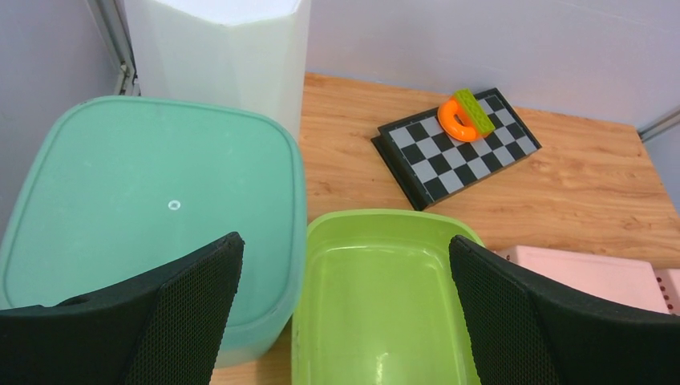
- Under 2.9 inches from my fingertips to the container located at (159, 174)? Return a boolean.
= False
